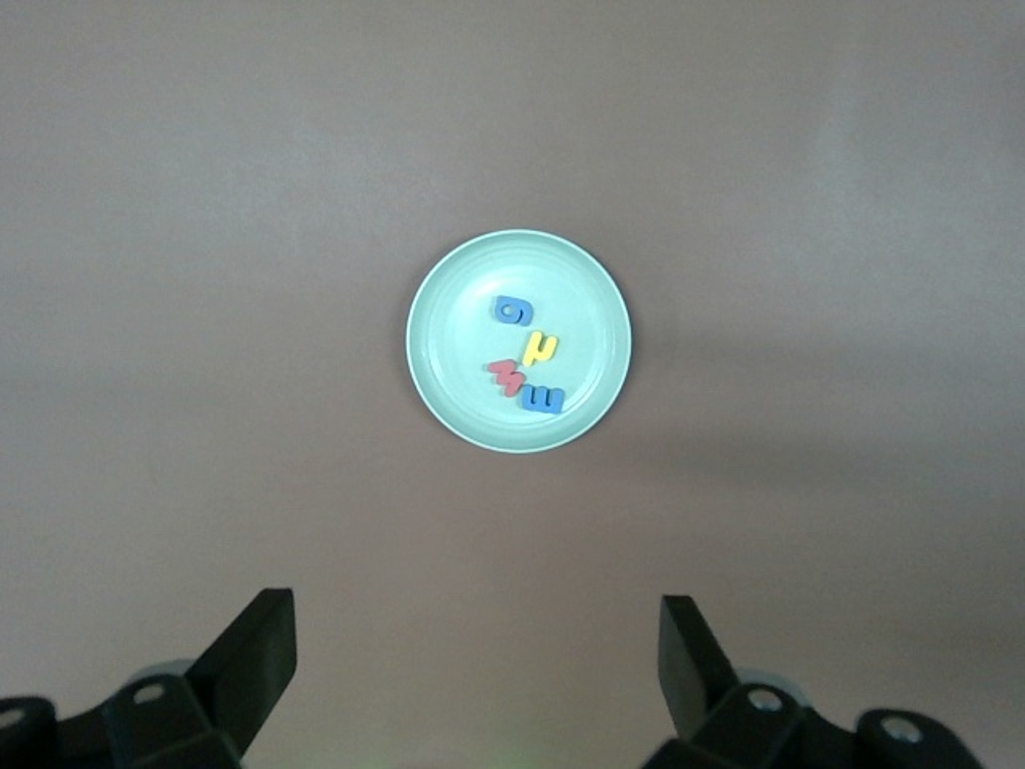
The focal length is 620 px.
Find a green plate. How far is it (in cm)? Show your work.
Location: (514, 289)
Edges: (440, 262), (598, 421)
Apparent size = √((598 - 440)² + (421 - 262)²) = 224 px
Actual size ≈ 19.9 cm
Depth = focal length · actual size / apparent size = 620 · 19.9 / 224 = 55.1 cm
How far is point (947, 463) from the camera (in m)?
0.59
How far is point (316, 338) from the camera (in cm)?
57.9
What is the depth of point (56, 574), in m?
0.63
